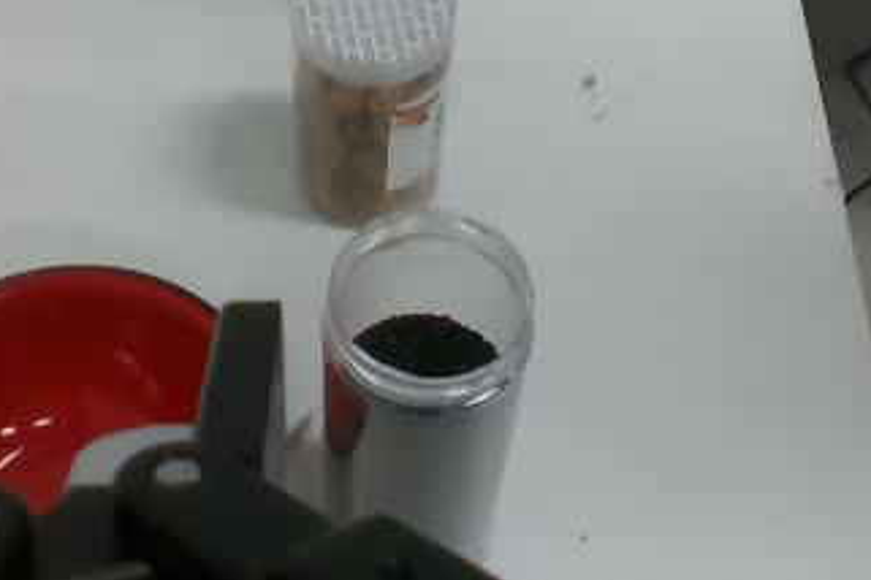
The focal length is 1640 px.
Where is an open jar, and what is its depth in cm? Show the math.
Location: (424, 394)
Edges: (323, 358), (517, 399)
Span in the image = sqrt((517 - 323)^2 + (399 - 358)^2) = 198 px
True span: about 6.0 cm
Depth = focal length * true span / span in the image = 1640 * 6.0 / 198 = 49.7 cm
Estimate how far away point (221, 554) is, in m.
0.13
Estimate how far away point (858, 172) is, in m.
1.41
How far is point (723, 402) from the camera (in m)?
0.67
